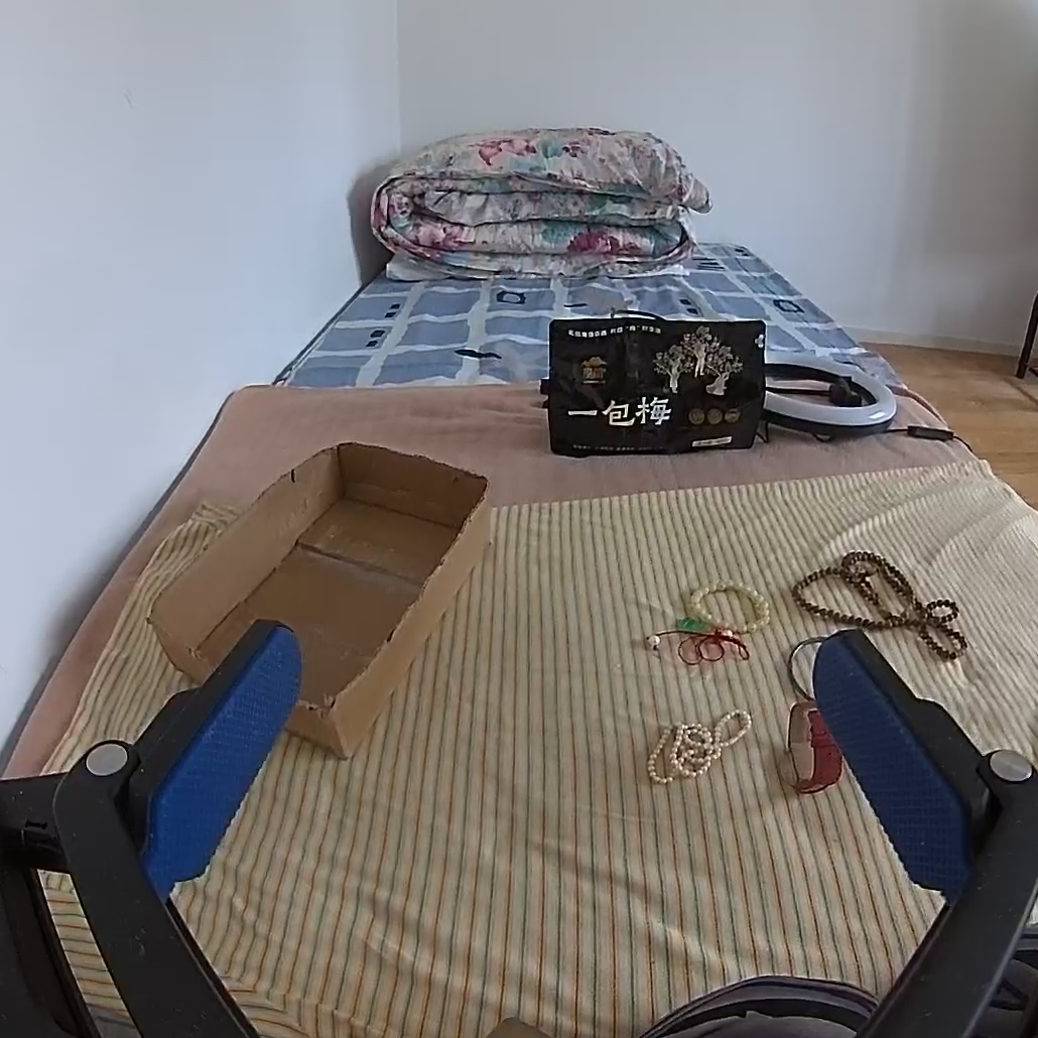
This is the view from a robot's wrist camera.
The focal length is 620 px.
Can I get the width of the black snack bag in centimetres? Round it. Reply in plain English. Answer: Looks like 15cm.
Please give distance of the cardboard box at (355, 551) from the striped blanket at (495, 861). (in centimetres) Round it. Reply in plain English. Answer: Just about 30cm.
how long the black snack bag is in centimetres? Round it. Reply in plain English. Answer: Somewhere around 24cm.
